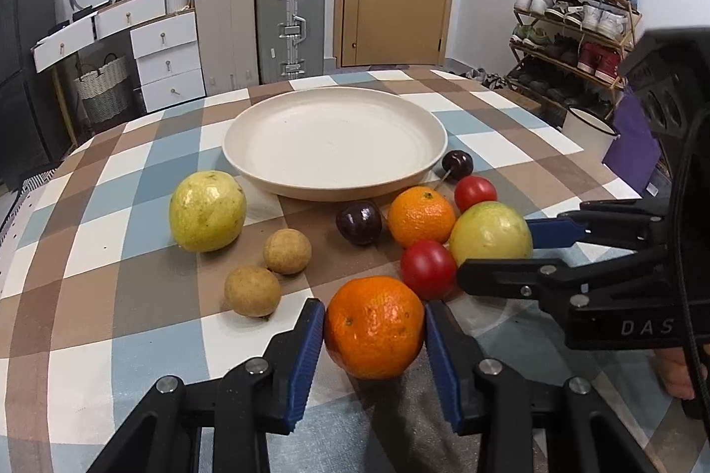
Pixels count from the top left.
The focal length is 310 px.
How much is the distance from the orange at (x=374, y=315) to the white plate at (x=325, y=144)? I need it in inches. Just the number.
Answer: 8.2
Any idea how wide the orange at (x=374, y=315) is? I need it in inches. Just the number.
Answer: 1.5
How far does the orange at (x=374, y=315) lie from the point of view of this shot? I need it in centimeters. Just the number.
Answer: 10.5
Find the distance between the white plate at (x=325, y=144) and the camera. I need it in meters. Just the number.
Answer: 0.276
